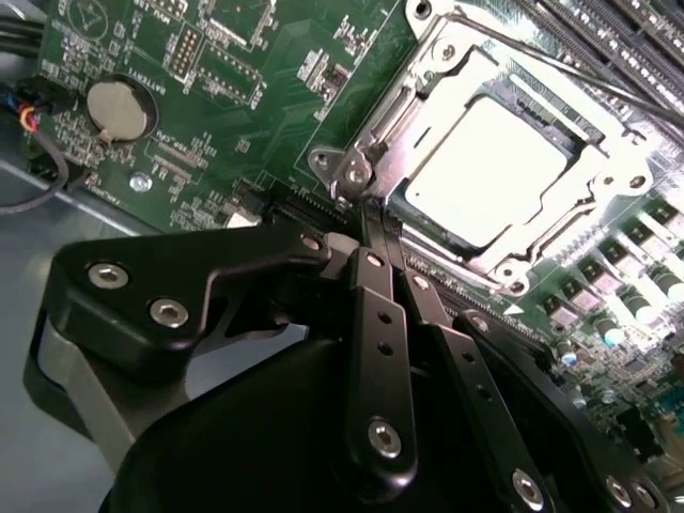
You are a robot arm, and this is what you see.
camera to the hinge screw at column 350, row 170 distance pls
Use mm.

about 145 mm

For point column 482, row 266 and the cpu cover at column 397, row 127, which is farther from the camera?

point column 482, row 266

Camera distance of the thin metal lever rod at column 577, row 72 (mm)?

about 127 mm

How far is it from the thin metal lever rod at column 577, row 72 over to the cpu cover at column 397, row 127 (mm)?

about 56 mm

